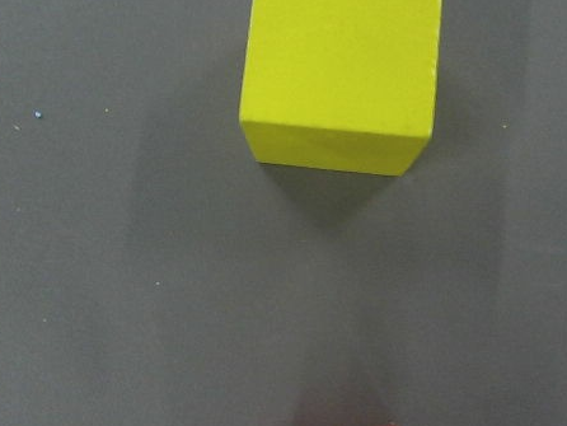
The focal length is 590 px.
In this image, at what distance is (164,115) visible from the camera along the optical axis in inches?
7.92

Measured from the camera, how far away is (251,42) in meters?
0.152

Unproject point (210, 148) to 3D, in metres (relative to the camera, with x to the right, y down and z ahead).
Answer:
(-0.025, -0.022, 0.199)

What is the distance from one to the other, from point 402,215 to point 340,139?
0.049 m

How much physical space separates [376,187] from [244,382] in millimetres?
76

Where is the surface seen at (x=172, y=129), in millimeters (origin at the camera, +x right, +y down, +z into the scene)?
(-38, -29, 201)

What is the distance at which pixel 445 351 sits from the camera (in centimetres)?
18.7

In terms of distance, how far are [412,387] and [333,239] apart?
52 mm

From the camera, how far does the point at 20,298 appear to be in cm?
19.5

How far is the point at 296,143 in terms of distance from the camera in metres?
0.166

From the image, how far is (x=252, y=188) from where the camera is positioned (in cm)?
19.7

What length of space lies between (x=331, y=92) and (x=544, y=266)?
9.5cm

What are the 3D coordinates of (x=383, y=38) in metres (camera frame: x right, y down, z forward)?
(0.026, -0.045, 0.151)

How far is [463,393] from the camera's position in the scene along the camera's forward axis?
0.609 ft

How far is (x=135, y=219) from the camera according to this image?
0.646 feet

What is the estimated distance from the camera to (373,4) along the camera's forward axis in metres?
0.152

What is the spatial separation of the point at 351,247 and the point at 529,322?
2.40 inches
